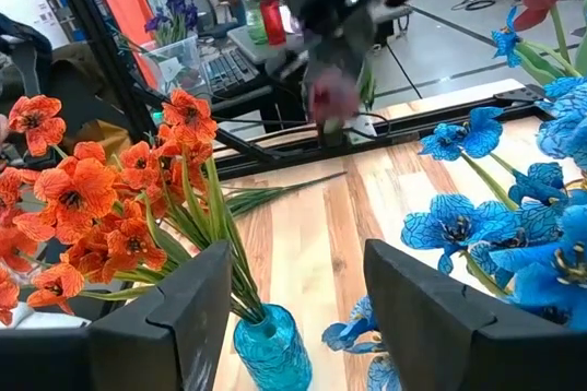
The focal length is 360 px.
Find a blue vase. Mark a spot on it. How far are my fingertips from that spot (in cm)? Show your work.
Where the fingertips would meet: pixel (299, 256), depth ≈ 10.9 cm
Blue vase: pixel (268, 343), depth ≈ 31.1 cm
Forward = object depth − fingertip depth = 31.1 − 10.9 = 20.2 cm
Right of the fingertips ≈ -0.8 cm
Down from the fingertips ≈ 11.1 cm
Distance = √(forward² + right² + down²) = √(20.2² + (-0.8)² + 11.1²) = 23.1 cm
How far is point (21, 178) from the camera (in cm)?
18.9
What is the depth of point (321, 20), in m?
0.388
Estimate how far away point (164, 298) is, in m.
0.068
